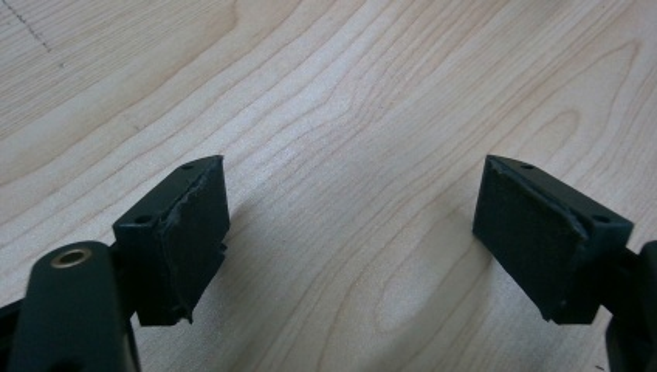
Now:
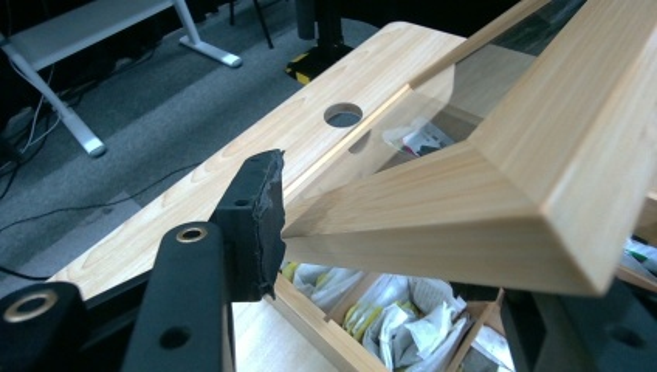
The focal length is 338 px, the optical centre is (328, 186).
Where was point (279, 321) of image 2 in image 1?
out of view
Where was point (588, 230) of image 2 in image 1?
out of view
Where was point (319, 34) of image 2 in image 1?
out of view
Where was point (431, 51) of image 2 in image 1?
out of view
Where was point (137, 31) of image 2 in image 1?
out of view
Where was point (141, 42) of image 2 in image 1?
out of view
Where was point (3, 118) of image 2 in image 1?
out of view
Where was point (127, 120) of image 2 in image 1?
out of view
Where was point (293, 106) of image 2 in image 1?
out of view
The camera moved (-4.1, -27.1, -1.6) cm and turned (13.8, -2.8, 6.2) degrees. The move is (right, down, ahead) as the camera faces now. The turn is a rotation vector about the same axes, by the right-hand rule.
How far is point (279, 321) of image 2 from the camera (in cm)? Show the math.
In image 1: out of view, so can't triangulate
Depth ~ 27.8 cm
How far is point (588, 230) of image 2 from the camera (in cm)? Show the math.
In image 1: out of view, so can't triangulate
Depth ~ 4.9 cm
